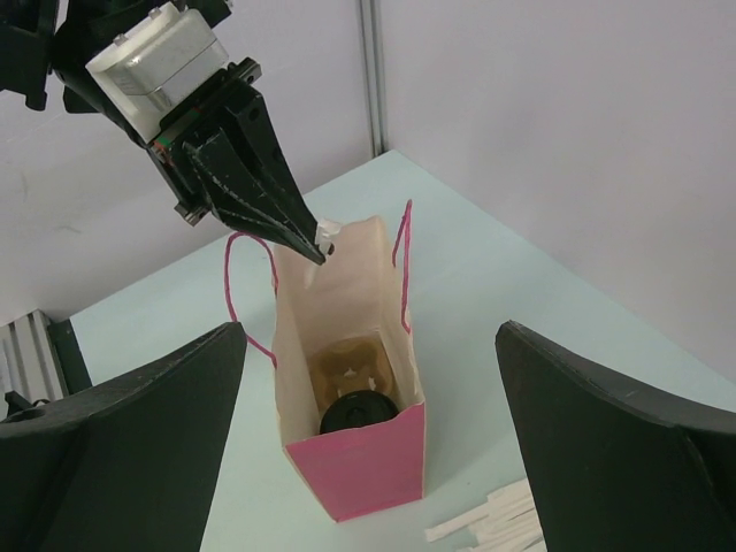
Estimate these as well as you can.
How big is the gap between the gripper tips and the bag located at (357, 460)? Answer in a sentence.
The bag located at (357, 460) sits 10.3 inches from the gripper's fingertips.
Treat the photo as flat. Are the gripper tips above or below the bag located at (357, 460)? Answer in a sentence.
The gripper tips appear above the bag located at (357, 460) in the photo.
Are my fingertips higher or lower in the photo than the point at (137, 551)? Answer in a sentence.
The fingertips are higher in the photo.
